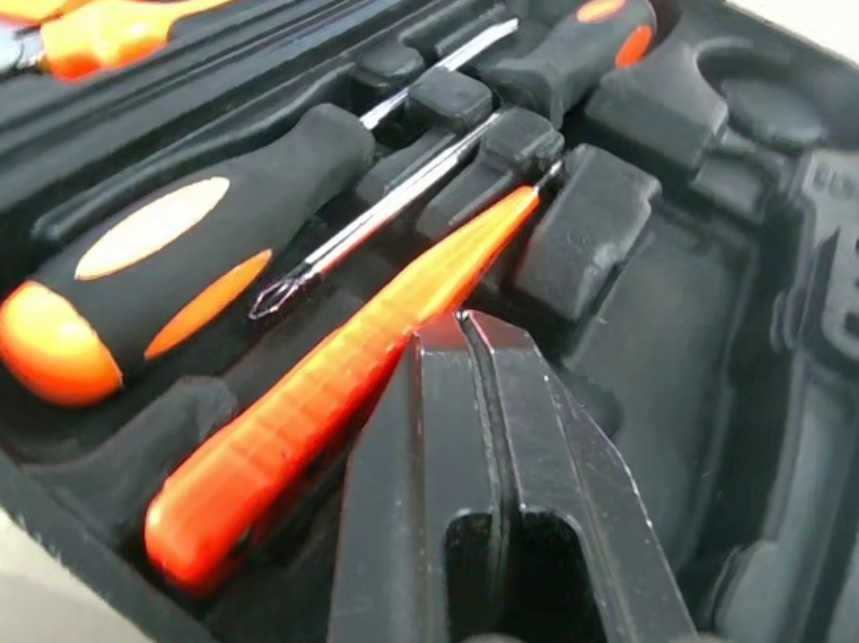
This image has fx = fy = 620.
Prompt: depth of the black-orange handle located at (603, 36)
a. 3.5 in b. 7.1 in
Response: b. 7.1 in

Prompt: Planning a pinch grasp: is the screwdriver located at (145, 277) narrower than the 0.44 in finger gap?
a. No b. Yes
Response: a. No

